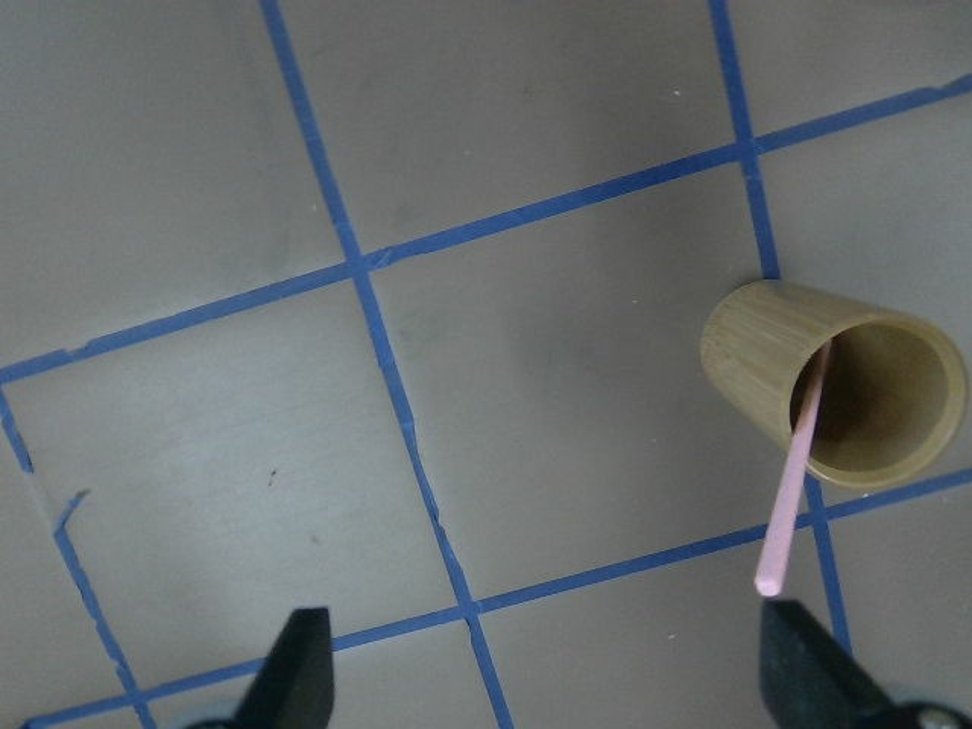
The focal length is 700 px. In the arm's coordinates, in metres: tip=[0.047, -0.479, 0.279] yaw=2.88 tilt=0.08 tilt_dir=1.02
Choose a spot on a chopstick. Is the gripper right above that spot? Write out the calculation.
Chopstick: pixel (793, 486)
Where the gripper would land: (520, 379)
Gap right in the picture: about 0.107 m
Gap up in the picture: about -0.014 m
Picture right, in the arm's axes = (cos(yaw), sin(yaw)) = (cos(2.88), sin(2.88)) = (-0.966, 0.259)
Picture up, in the arm's axes = (-sin(yaw), cos(yaw)) = (-0.259, -0.966)
Move = gap right * picture right + gap up * picture up = 0.107 * (-0.966, 0.259) + (-0.014) * (-0.259, -0.966) = (-0.100, 0.041) m
Goal = tip + move = (0.047, -0.479) + (-0.100, 0.041) = (-0.053, -0.438) m
Distance to move = sqrt((-0.100)^2 + 0.041^2) = 0.108 m
Lined up (within 0.02 m)? 0.108 >= 0.02, so no
